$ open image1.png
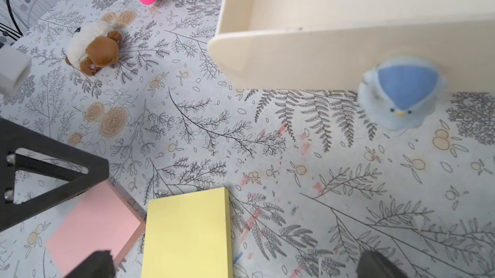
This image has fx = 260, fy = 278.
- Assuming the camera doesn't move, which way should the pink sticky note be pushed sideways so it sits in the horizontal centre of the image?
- Right
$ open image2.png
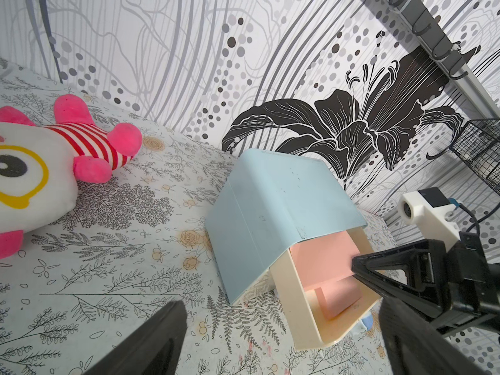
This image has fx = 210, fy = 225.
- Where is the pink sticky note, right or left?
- Right
